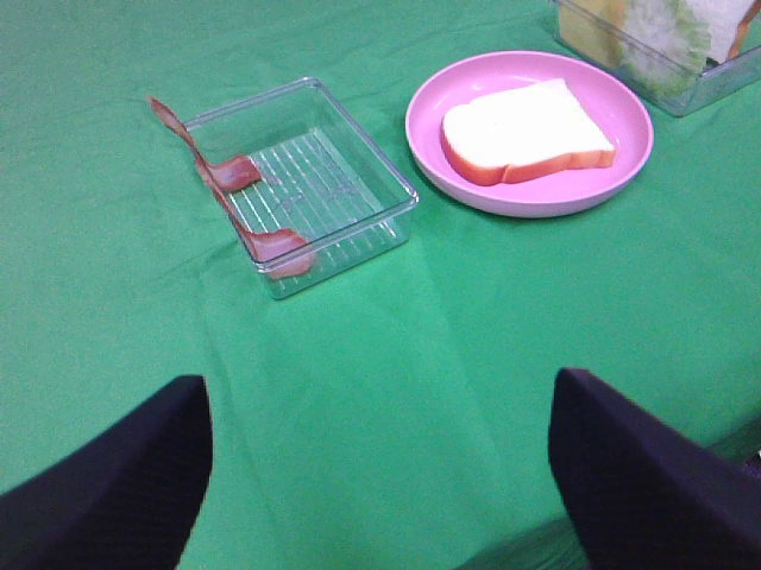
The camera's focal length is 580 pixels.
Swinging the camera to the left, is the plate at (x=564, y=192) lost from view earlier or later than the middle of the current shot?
earlier
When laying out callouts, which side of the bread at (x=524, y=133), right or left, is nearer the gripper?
left
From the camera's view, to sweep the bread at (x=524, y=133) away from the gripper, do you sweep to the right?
yes
